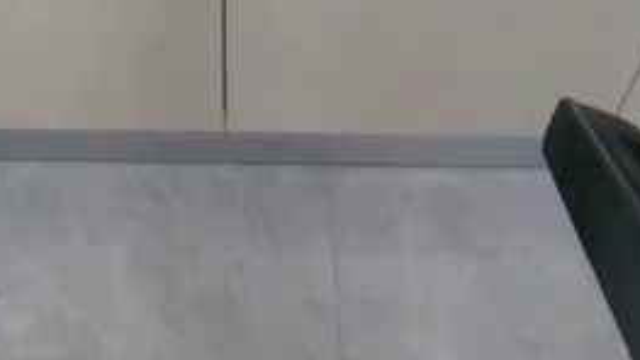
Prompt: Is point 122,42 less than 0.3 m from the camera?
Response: No.

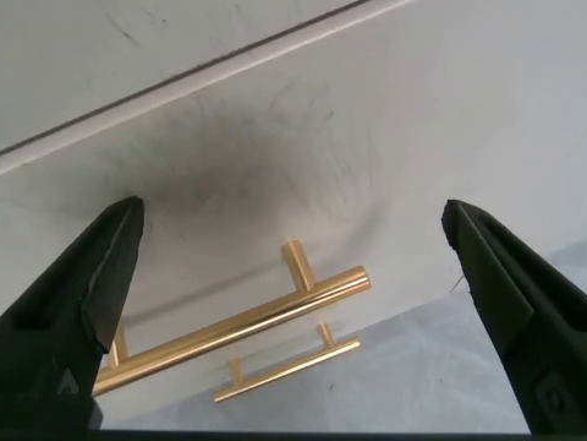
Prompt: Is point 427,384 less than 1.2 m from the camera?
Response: Yes.

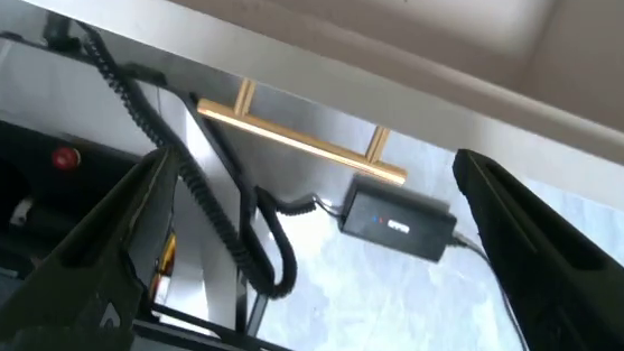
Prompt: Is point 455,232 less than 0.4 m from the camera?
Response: No.

